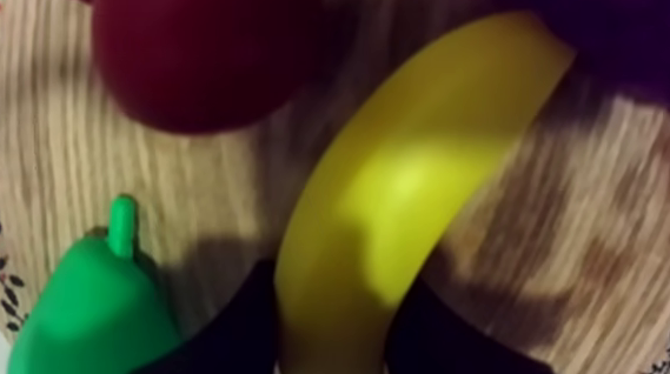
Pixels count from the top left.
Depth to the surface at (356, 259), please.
approximately 92 millimeters

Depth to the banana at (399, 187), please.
approximately 86 millimeters

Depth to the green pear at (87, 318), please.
approximately 114 millimeters

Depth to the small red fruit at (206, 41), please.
approximately 75 millimeters

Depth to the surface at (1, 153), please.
approximately 130 millimeters

